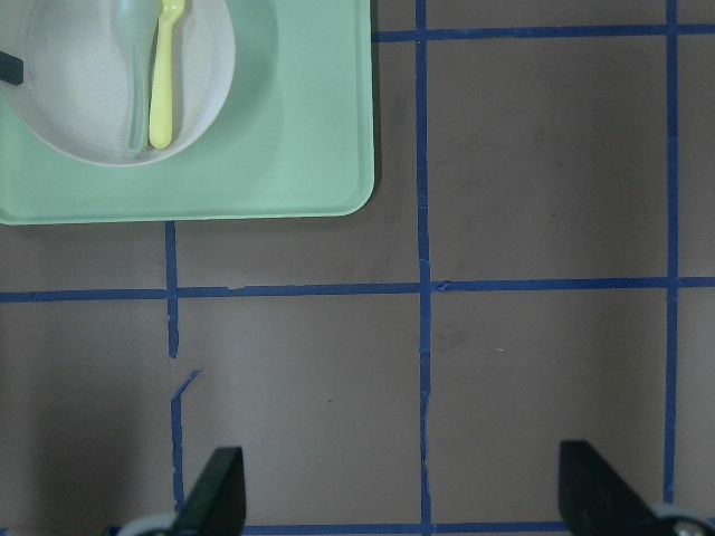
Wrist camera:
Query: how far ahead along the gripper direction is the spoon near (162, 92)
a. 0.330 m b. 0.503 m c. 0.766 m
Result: a
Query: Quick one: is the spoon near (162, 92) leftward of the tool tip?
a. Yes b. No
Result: a
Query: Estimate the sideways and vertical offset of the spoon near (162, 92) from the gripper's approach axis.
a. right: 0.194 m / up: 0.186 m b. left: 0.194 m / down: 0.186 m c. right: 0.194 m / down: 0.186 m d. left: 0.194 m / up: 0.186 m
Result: d
